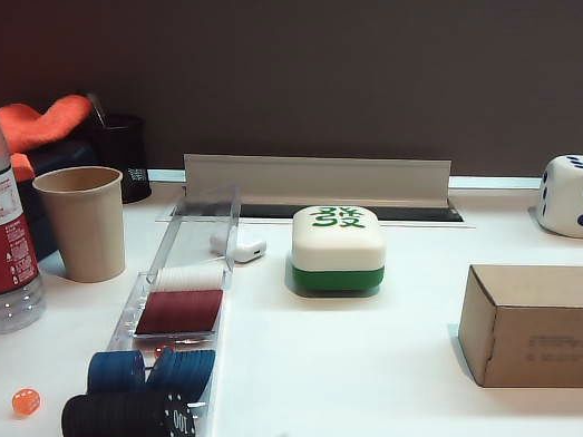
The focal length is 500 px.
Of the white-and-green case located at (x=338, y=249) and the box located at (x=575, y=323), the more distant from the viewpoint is the white-and-green case.
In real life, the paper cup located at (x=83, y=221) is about 11 cm long.
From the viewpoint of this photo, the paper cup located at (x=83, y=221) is 45 cm away.
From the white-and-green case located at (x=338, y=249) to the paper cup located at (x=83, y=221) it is 23 cm.
